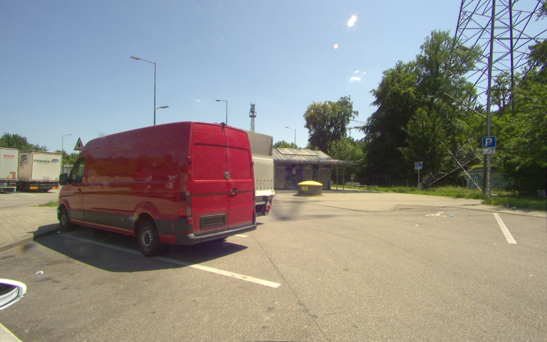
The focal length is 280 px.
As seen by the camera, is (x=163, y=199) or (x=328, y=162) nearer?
(x=163, y=199)

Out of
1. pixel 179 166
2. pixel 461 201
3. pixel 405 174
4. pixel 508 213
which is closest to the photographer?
pixel 179 166

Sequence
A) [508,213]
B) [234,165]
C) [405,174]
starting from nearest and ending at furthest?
[234,165] → [508,213] → [405,174]

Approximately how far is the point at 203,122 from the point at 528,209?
15576 mm

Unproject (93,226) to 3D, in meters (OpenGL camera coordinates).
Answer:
(-4.49, -1.21, -6.95)

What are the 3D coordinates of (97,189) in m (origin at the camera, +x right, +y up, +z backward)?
(-4.28, -0.30, -6.77)

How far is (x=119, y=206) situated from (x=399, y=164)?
50.0 m

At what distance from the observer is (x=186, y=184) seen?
4.87 metres

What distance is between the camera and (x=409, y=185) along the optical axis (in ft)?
161

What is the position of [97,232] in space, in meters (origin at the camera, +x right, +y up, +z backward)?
(-4.94, -1.52, -7.82)

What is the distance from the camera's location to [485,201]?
17865 millimetres

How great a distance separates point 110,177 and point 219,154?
2957 millimetres

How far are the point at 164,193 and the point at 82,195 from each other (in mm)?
3735

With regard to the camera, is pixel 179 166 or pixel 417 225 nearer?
pixel 179 166

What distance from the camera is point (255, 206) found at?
626 centimetres

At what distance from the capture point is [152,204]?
532cm

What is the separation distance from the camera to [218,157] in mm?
5385

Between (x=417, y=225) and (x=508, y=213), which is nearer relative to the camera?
(x=417, y=225)

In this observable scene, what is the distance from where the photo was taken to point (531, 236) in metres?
7.35

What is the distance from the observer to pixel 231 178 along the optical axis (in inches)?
221

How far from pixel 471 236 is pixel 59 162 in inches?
1379

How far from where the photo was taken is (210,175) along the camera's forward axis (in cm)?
522

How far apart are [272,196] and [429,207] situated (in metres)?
9.68
